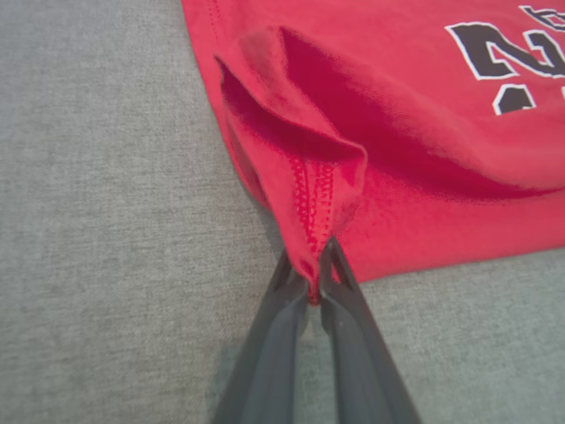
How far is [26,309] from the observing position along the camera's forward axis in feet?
0.33

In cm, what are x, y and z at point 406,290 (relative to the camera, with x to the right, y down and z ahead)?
(4.6, 2.9, 10.9)

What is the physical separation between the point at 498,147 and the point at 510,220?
0.03 metres

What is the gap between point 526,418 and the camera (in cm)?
9.8

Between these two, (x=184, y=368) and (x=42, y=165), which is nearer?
(x=184, y=368)

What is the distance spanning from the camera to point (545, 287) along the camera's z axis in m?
0.11

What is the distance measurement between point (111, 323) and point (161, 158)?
2.35 inches

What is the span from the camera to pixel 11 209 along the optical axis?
0.365 feet

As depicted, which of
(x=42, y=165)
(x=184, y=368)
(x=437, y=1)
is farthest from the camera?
(x=437, y=1)

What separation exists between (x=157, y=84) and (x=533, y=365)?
190mm

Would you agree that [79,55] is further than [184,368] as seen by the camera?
Yes

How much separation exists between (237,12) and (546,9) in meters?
0.21

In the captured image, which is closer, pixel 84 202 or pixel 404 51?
pixel 84 202

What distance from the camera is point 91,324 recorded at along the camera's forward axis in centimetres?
9.9

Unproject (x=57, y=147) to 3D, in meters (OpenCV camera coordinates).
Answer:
(-0.082, -0.024, 0.121)

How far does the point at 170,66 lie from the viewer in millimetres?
141

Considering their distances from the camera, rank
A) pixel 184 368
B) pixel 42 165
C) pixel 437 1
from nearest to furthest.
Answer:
pixel 184 368 < pixel 42 165 < pixel 437 1

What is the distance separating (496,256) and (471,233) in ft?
0.05

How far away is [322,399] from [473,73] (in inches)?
6.59

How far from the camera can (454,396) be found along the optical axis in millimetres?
99

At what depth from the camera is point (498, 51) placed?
0.518 ft

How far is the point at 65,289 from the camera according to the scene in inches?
4.02

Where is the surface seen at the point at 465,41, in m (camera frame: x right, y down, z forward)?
(0.100, -0.094, 0.158)
